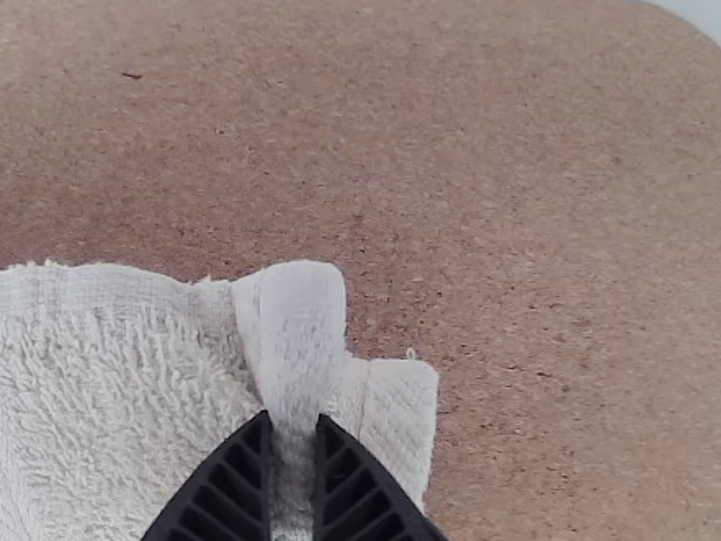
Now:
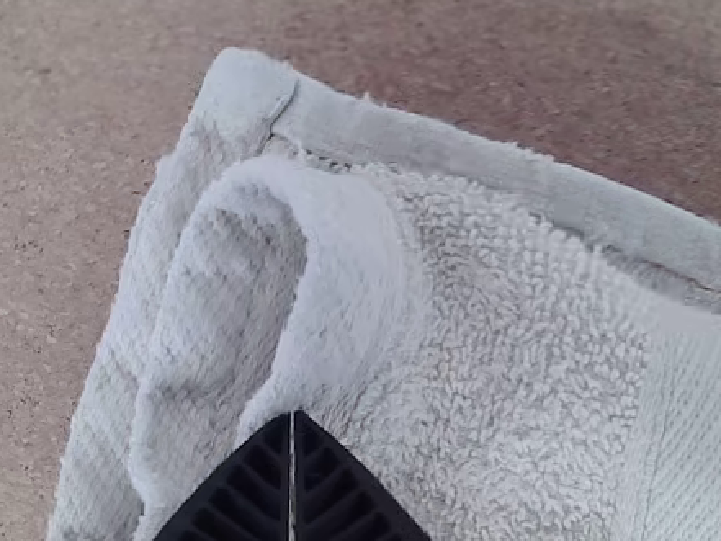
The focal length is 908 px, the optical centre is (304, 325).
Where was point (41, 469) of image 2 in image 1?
out of view
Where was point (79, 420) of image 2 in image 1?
out of view
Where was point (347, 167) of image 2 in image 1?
out of view
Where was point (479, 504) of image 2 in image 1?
out of view
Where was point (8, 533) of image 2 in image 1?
out of view
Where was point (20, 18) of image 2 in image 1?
out of view
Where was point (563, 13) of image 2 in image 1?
out of view
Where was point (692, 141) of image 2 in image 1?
out of view
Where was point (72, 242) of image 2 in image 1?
out of view
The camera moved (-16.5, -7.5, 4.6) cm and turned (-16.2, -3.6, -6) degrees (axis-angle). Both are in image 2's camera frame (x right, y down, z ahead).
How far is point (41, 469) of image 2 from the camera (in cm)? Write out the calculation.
Same point in image 1: out of view, so can't triangulate
Estimated depth ≈ 17.3 cm
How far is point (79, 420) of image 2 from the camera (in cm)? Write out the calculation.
Same point in image 1: out of view, so can't triangulate
Estimated depth ≈ 16.4 cm
